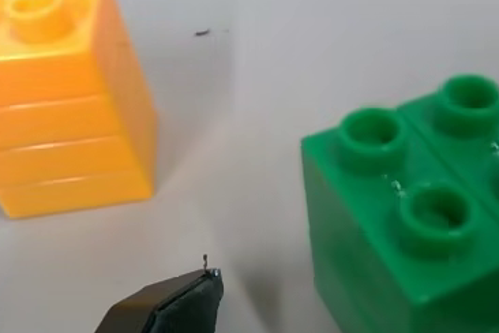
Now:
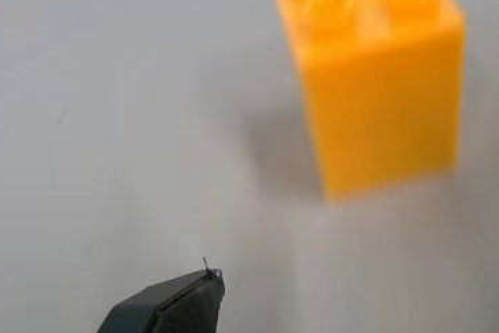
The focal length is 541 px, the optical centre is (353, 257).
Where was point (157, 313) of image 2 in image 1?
on the gripper
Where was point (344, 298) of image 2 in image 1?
[23, 286]
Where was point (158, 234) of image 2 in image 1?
out of view
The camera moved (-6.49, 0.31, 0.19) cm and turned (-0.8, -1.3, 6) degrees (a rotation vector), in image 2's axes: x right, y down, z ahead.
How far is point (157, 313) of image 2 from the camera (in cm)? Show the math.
Match in image 1: it moves with the camera, so can't triangulate
Estimated depth ≈ 7.3 cm
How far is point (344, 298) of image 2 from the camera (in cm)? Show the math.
Match in image 1: (23, 286)
Lens distortion: too large to triangulate
Estimated depth ≈ 11.3 cm
